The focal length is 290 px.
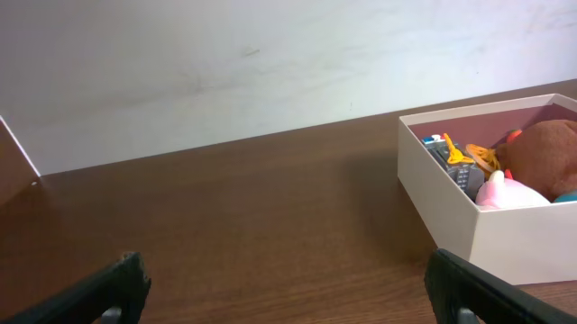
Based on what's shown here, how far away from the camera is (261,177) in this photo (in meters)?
0.488

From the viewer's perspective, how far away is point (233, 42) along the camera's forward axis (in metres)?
0.547

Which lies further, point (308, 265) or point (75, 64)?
point (75, 64)

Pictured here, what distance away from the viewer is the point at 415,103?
2.052 ft

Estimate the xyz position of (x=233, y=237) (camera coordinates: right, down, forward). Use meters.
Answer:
(-0.072, 0.095, 0.373)

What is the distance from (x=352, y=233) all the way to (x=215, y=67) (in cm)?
41.2

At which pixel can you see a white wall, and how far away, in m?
[226, 63], 0.564 m

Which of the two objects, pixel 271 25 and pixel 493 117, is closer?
pixel 493 117

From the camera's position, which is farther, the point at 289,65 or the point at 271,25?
the point at 289,65

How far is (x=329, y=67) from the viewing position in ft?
1.901

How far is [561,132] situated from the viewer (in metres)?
0.296

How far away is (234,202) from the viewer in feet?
1.446

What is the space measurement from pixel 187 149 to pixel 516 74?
71.6 cm

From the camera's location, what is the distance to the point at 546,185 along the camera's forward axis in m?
0.289

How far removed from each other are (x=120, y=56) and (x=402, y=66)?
1.796 feet

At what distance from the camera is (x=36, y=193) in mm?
580

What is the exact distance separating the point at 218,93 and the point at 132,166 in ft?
0.790

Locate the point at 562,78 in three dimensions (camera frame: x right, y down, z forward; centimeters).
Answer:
(58.1, -17.9, 61.7)
